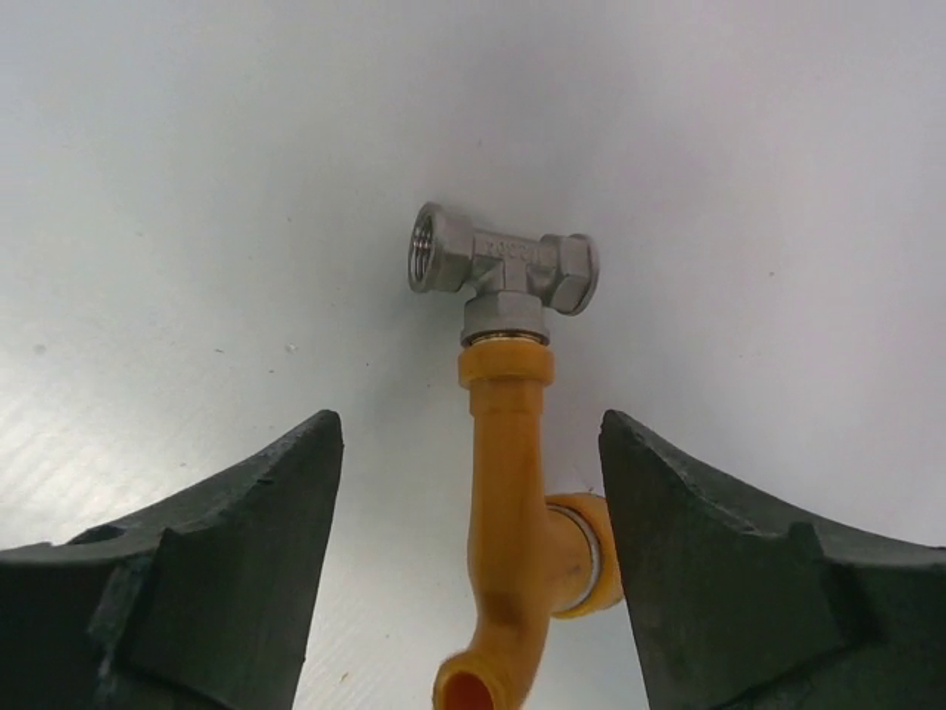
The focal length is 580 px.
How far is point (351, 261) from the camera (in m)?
0.175
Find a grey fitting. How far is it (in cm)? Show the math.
Pixel: (521, 277)
Edges: (408, 264), (587, 303)
Size in pixels = sqrt((587 - 408)^2 + (303 - 264)^2) = 183 px
Actual size: about 5.8 cm
Distance = focal length * actual size / size in pixels = 580 * 5.8 / 183 = 18.4 cm
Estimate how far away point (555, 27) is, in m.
0.189
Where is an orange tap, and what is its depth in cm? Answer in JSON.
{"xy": [543, 561], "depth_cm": 15.5}
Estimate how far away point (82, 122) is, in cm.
14.6
